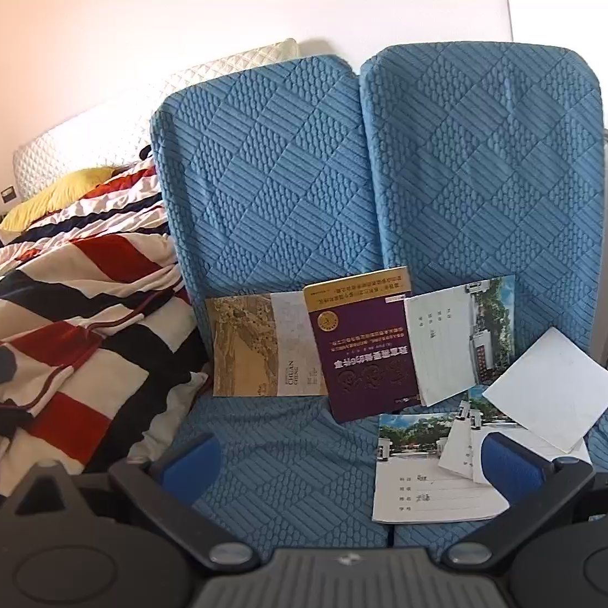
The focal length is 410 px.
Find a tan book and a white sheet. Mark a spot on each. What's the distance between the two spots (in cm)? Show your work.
Tan book: pixel (257, 345), depth ≈ 68.1 cm
White sheet: pixel (553, 389), depth ≈ 55.2 cm
Offset in the image plane ≈ 46.6 cm
Depth offset = 68.1 - 55.2 = 12.9 cm
Distance = √(offset in the image plane² + depth offset²) = √(46.6² + 12.9²) = 48.4 cm
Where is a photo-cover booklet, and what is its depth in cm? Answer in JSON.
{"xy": [427, 483], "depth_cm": 48.7}
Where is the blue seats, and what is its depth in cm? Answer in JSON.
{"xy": [289, 449], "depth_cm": 56.1}
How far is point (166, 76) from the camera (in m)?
1.30
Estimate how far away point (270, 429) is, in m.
0.60
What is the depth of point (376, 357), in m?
0.57
